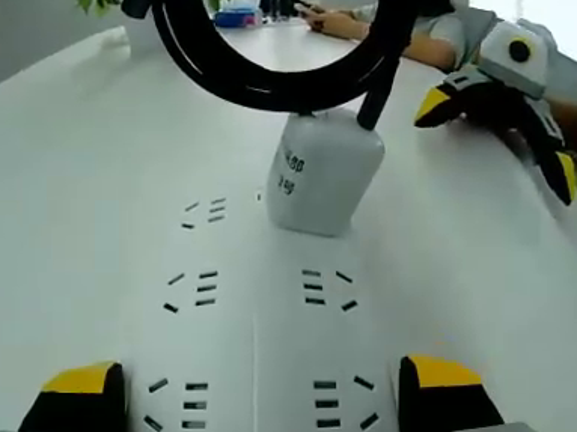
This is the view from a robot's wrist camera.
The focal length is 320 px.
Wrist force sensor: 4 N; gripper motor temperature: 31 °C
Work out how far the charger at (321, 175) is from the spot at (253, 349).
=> 69 mm.
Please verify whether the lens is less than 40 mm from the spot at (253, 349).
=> Nope.
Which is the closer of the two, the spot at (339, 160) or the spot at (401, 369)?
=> The spot at (401, 369).
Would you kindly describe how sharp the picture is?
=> Somewhat soft and slightly blurry
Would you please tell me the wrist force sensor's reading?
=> 4 N
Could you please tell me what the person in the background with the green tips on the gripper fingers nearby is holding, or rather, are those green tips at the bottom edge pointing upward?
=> The tips of the gripper fingers at the bottom edge are yellow, not green, and they do point upward.
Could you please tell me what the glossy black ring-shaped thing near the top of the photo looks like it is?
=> A coiled black cable
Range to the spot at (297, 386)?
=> 84 mm.
